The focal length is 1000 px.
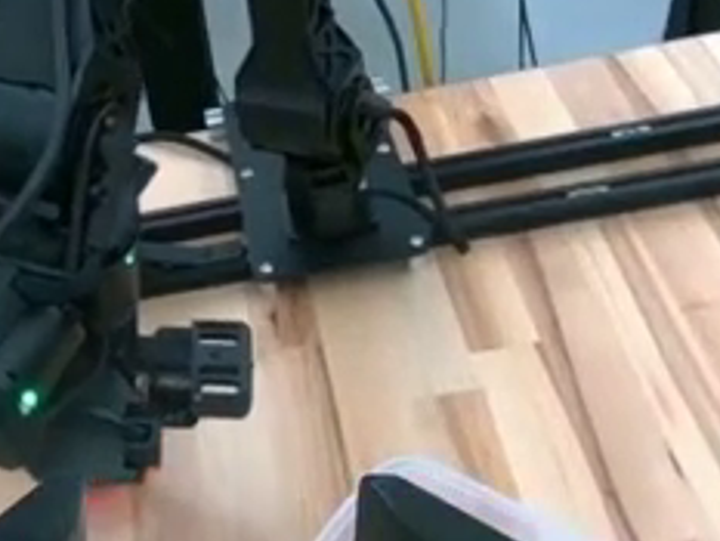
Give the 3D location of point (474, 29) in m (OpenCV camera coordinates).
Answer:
(0.233, -0.527, 2.348)

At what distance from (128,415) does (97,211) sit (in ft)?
0.40

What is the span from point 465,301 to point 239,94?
21.6 cm

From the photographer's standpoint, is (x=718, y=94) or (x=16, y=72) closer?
(x=16, y=72)

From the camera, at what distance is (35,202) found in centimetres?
39.5

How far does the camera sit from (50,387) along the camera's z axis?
1.411ft

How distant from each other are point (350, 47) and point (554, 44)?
1.80m

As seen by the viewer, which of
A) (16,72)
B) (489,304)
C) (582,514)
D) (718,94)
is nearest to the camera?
(16,72)

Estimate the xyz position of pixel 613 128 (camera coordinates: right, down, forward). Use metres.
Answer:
(0.187, -0.108, 0.840)

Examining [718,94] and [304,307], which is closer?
[304,307]

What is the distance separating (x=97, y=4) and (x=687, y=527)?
43.5cm

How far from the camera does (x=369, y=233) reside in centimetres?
74.5

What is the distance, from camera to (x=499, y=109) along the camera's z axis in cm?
88.3

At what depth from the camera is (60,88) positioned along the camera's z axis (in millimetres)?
382

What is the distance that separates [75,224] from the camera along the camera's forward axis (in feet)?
1.35

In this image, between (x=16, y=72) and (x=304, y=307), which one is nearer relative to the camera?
(x=16, y=72)

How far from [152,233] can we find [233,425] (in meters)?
0.19

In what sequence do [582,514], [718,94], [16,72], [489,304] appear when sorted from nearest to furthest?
[16,72], [582,514], [489,304], [718,94]

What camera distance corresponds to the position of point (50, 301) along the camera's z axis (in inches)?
16.63

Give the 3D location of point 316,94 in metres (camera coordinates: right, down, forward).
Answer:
(-0.030, -0.108, 0.632)

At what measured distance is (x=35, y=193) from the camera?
393 mm

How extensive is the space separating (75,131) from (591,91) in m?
0.59

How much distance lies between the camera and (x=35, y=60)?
387 millimetres
